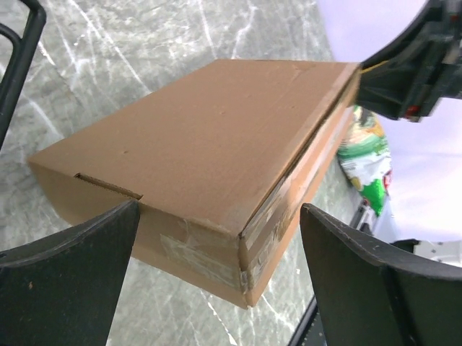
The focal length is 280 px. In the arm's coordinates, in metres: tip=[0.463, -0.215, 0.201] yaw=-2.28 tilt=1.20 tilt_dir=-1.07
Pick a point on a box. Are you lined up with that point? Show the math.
Box: at (221, 153)
Where the gripper would land if it went straight down: (218, 208)
Error right in the image ~ 0.014 m
Error up in the image ~ 0.034 m
Image right, in the arm's axes = (cos(yaw), sin(yaw)) = (cos(-2.28), sin(-2.28)) = (-0.651, -0.759)
Image up, in the arm's axes = (-sin(yaw), cos(yaw)) = (0.759, -0.651)
Move = error right * image right + error up * image up = 0.014 * (-0.651, -0.759) + 0.034 * (0.759, -0.651) = (0.017, -0.033) m
Goal = tip + move = (0.463, -0.215) + (0.017, -0.033) = (0.480, -0.248) m
Length of the move = sqrt(0.017**2 + (-0.033)**2) = 0.037 m
Lined up (within 0.02 m)? 0.037 >= 0.02, so no
